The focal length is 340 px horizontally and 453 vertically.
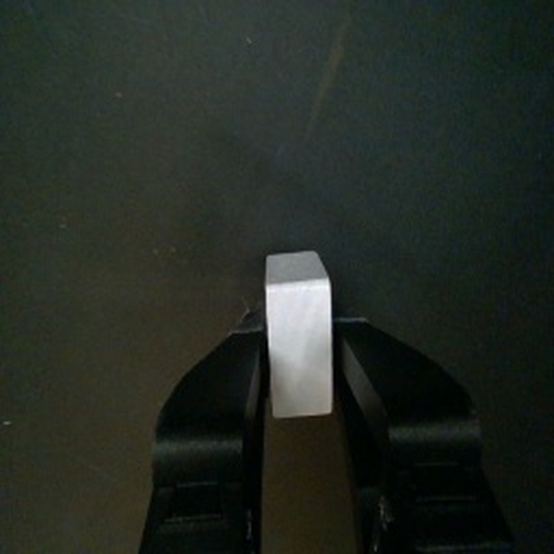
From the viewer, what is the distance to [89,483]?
148 millimetres

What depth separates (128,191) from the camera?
126 millimetres

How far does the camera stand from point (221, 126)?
12.1cm

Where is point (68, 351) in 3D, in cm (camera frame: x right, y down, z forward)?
(-8.6, 2.3, 13.8)

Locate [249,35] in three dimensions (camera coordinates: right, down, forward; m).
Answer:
(-0.010, -0.062, 0.116)

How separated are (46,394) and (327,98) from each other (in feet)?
0.474

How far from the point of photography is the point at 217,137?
0.122m

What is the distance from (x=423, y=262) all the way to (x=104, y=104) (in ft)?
0.414

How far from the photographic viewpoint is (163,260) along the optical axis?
0.426 ft

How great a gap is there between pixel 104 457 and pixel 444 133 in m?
0.169

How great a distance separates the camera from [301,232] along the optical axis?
0.128 metres

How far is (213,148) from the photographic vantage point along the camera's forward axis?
0.123m

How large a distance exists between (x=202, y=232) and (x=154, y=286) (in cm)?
2.5

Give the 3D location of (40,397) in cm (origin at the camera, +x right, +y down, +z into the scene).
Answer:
(-10.1, 3.8, 14.2)

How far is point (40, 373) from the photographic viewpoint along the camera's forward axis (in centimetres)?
14.0

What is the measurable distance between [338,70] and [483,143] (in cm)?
5.7

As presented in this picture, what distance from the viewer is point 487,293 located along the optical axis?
0.134m

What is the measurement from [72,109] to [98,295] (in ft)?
0.172
